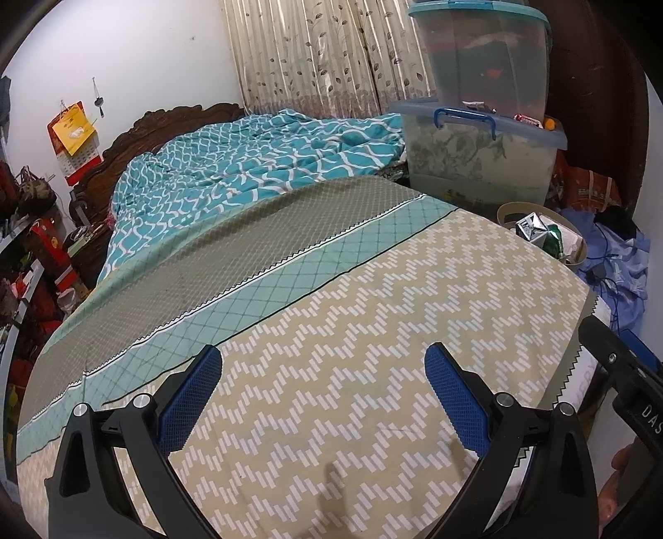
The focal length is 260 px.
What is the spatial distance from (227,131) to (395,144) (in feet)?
5.029

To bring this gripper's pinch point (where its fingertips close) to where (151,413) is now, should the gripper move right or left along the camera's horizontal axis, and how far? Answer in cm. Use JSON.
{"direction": "left", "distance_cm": 5.5}

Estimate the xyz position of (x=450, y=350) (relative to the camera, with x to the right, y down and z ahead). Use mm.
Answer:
(120, 68, 217)

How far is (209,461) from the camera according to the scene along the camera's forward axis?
0.553 ft

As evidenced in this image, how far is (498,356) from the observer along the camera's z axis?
0.651 ft

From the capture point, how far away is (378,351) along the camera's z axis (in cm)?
23.5

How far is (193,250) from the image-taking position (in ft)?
1.574

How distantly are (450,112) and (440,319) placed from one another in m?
0.456

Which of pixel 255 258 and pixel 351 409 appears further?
pixel 255 258

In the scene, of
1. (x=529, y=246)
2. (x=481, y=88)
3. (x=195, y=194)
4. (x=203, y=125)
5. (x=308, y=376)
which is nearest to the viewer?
(x=308, y=376)

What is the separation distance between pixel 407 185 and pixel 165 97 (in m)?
2.172

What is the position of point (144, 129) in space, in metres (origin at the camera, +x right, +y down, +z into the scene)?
(-1.477, -1.219, 1.418)

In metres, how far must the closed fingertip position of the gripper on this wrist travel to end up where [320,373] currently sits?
0.111

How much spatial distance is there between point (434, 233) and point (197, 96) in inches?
93.60

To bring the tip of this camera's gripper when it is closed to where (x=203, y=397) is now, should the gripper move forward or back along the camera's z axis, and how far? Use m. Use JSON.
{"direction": "back", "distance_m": 0.043}

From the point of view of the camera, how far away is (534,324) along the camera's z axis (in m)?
0.210

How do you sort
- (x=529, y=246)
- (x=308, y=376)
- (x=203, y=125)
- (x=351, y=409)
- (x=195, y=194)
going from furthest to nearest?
1. (x=203, y=125)
2. (x=195, y=194)
3. (x=529, y=246)
4. (x=308, y=376)
5. (x=351, y=409)

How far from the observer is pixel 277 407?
0.207 meters

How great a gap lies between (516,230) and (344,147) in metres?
0.703

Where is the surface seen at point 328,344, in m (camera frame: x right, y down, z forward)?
(0.003, 0.066, 0.251)

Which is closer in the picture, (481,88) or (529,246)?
(529,246)

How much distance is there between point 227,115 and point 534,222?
243.5 cm

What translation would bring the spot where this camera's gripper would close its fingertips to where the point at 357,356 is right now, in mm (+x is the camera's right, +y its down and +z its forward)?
(31, 39, 104)

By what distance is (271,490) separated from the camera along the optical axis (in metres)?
0.148

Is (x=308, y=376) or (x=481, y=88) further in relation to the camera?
(x=481, y=88)

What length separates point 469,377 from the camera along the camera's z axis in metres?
0.078

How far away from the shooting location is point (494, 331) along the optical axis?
0.720 ft
